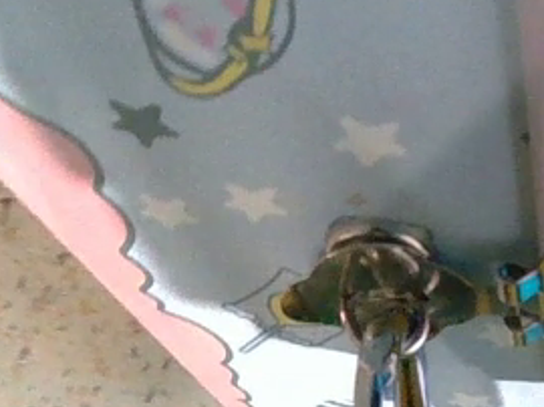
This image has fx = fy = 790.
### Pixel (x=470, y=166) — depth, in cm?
6.7 cm

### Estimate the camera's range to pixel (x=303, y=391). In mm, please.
128 mm

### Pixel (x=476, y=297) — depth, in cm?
8.4 cm

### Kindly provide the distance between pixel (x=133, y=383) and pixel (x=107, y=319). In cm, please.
1.9 cm

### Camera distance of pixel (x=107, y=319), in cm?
15.5 cm

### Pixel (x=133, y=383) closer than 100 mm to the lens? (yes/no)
no

